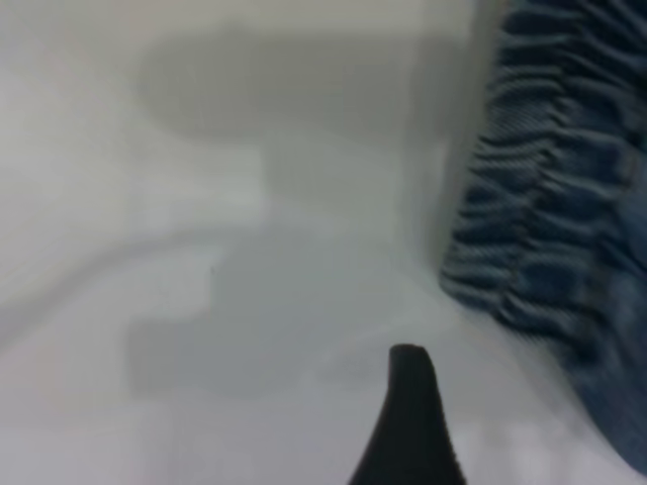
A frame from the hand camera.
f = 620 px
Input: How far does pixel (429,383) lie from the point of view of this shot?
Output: Around 10.9 centimetres
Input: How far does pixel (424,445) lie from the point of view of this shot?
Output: Around 9.0 centimetres
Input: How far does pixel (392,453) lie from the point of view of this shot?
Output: Around 8.8 centimetres
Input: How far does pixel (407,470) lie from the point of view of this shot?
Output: Around 8.4 centimetres
